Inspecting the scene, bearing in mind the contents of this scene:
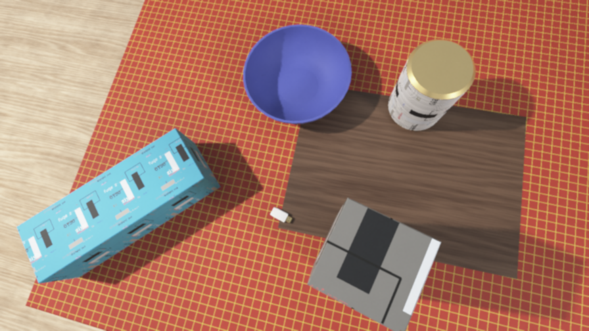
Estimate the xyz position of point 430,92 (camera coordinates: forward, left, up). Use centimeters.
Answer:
(34.7, -14.8, 7.9)

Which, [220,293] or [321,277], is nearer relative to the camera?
[321,277]

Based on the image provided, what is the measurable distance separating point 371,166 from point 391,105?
0.09 meters

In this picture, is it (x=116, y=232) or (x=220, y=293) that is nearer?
(x=116, y=232)

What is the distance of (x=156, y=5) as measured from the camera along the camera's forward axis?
1.761 feet

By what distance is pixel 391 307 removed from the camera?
0.22 m

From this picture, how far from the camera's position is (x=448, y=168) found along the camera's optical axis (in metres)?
0.43

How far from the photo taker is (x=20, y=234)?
15.50 inches

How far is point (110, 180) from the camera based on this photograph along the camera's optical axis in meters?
0.40

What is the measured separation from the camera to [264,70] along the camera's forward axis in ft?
1.56

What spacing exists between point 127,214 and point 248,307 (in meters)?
0.19

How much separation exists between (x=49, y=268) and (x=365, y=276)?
0.38 meters

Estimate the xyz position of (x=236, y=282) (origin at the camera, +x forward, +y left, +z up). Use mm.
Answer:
(423, 76, -155)

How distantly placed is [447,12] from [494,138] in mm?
208

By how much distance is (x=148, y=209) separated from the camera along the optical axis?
0.39m

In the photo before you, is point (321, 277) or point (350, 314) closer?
point (321, 277)

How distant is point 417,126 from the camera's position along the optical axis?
430mm
